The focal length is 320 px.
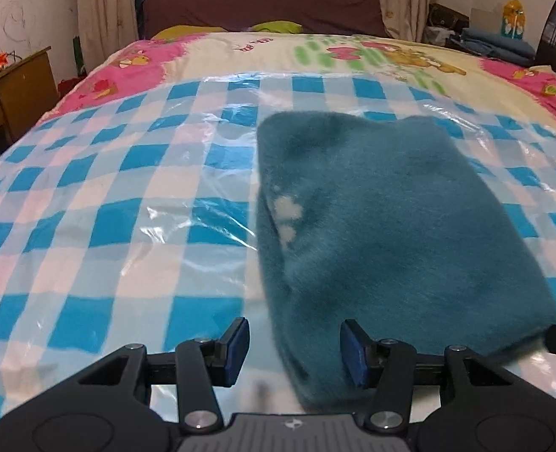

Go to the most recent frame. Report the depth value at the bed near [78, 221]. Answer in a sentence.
The bed near [78, 221] sits about 29.1 centimetres away.
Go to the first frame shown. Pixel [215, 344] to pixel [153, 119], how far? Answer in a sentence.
It's about 44.1 centimetres.
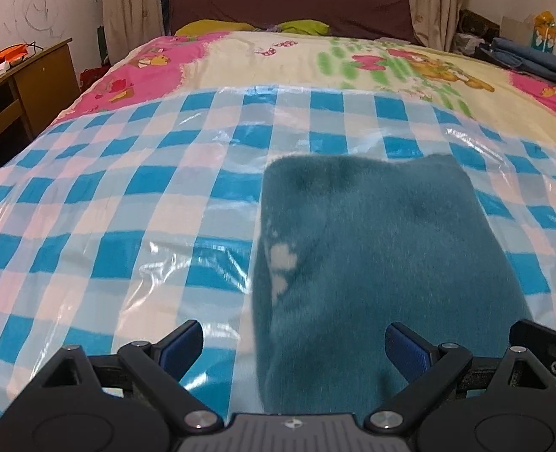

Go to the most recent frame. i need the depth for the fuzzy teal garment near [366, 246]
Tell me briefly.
Roughly 21.5 centimetres from the viewpoint.
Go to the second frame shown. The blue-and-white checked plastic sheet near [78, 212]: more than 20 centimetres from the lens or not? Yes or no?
yes
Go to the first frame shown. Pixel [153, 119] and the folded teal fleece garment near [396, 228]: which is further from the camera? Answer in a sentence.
Pixel [153, 119] is further.
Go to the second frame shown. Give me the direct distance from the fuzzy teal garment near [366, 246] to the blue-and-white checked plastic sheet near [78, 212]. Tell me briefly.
Approximately 33.1 centimetres.
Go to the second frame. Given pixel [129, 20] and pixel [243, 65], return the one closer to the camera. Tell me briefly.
Going with pixel [243, 65].
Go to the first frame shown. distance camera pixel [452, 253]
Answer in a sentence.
The camera is 18.8 centimetres from pixel [452, 253].
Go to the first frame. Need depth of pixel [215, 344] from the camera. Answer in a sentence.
I'd say 10.4 centimetres.
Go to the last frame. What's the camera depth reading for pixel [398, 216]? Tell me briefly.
Estimated at 23.3 centimetres.
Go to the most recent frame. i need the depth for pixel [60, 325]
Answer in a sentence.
The camera is 23.2 centimetres from pixel [60, 325].
